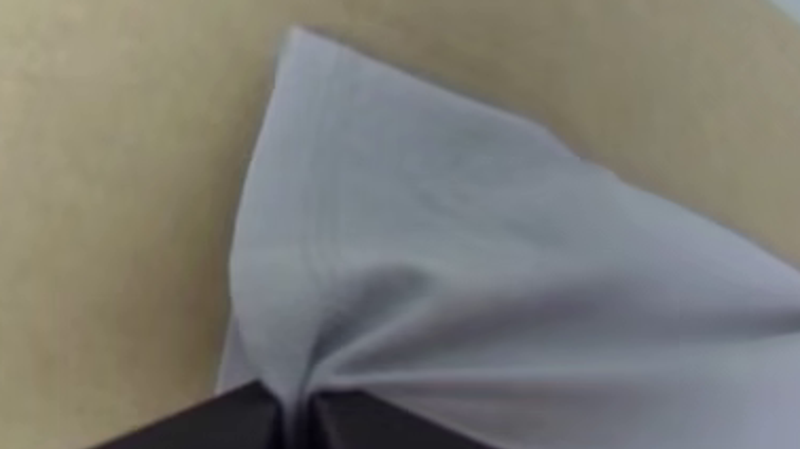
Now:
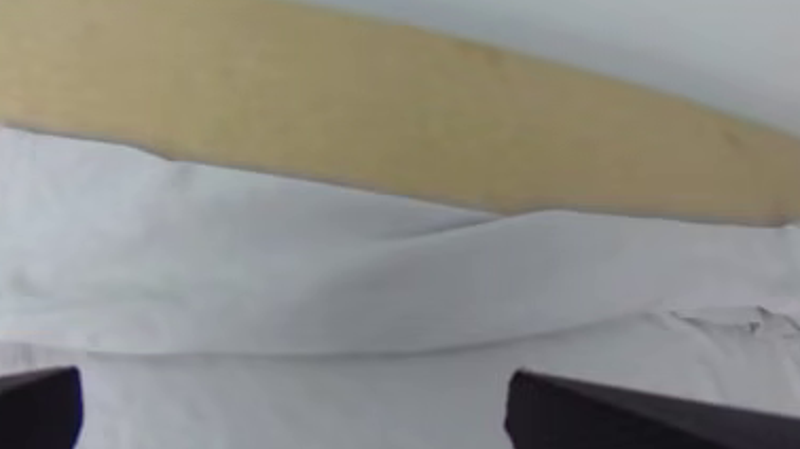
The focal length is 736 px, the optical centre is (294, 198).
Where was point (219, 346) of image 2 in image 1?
out of view
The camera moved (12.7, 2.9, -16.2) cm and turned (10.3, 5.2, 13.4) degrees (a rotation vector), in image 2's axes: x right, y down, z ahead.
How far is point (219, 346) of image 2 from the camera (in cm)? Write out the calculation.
Match in image 1: out of view, so can't triangulate
Depth by eye ≈ 32.7 cm
